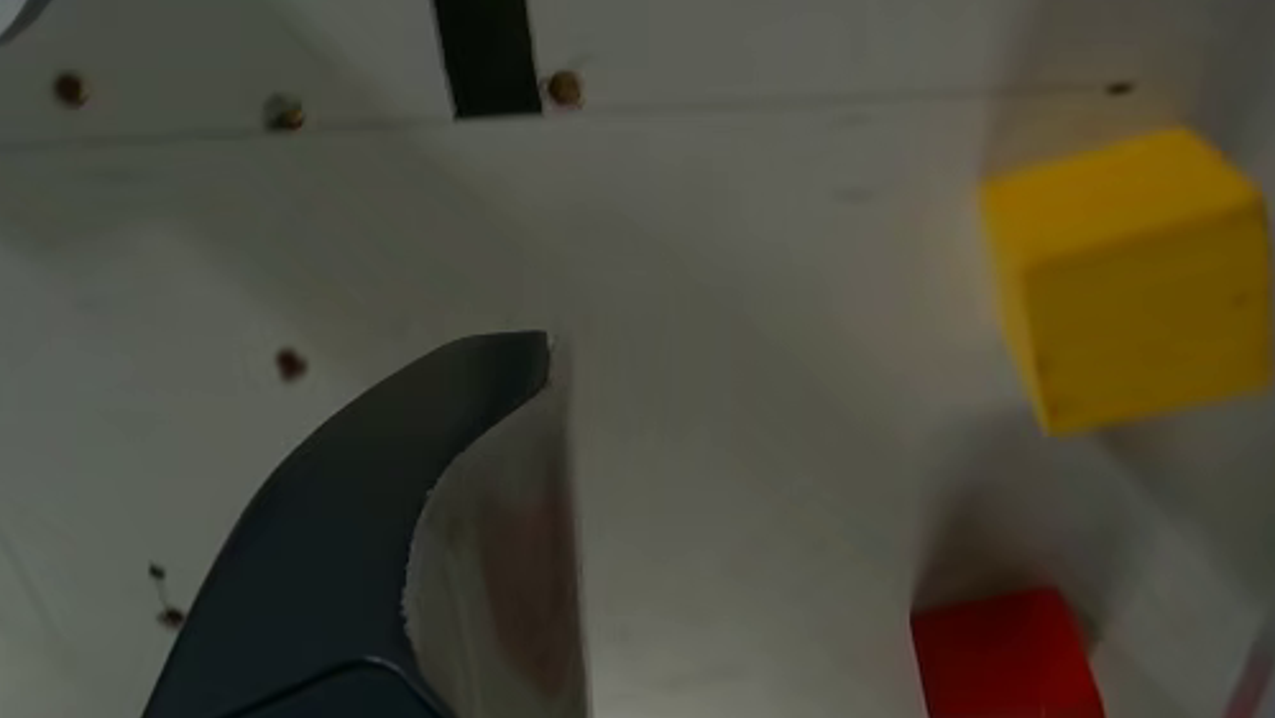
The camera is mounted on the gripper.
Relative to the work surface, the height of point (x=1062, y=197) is 0.017 meters.
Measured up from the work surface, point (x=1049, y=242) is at 0.032 meters.
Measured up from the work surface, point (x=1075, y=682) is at 0.027 meters.
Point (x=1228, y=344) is 0.039 meters above the work surface.
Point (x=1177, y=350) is 0.039 meters above the work surface.
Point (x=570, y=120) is 0.000 meters above the work surface.
